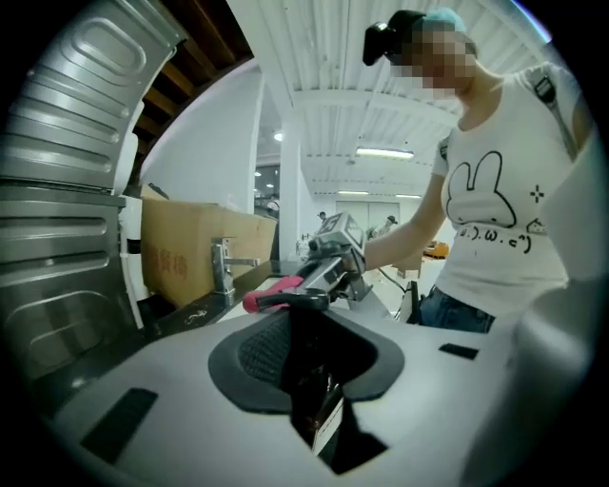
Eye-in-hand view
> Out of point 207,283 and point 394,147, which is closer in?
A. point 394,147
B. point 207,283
B
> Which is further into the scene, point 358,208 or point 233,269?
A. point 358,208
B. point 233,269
A
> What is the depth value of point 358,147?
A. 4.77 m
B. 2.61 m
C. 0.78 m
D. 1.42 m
B
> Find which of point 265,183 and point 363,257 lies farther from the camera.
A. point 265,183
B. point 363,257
A
